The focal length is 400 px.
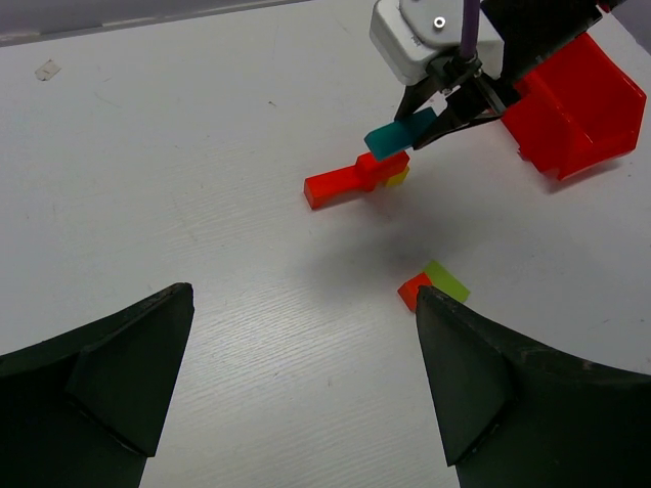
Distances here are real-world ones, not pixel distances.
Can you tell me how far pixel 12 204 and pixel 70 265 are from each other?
0.094 metres

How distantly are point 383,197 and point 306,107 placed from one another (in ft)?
0.491

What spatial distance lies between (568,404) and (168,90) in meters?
0.515

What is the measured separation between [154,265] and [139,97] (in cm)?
21.4

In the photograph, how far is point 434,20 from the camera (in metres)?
0.196

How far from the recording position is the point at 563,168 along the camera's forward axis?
1.500ft

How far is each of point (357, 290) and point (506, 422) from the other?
325mm

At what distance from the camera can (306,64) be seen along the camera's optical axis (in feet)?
1.707

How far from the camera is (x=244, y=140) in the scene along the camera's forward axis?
45.9 centimetres

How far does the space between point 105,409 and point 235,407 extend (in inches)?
10.80

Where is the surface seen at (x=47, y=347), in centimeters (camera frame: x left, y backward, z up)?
(6.1, -8.6, -2.3)

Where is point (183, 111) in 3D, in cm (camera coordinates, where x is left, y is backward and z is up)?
(16.5, -46.5, 15.5)

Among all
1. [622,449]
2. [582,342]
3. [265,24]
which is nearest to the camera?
[622,449]

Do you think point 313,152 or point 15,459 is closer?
point 15,459

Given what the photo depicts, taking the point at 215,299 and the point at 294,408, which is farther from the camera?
the point at 215,299

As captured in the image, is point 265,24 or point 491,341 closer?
point 491,341

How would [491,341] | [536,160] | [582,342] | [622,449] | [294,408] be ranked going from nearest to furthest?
1. [622,449]
2. [491,341]
3. [294,408]
4. [582,342]
5. [536,160]

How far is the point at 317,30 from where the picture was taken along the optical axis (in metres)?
0.549

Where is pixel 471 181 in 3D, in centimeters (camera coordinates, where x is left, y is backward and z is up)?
(-17.2, -47.7, 7.4)

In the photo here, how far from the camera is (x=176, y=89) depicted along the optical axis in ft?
1.563

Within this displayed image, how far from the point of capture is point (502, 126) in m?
0.521

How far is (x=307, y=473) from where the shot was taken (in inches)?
12.93

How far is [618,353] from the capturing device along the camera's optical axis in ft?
1.348
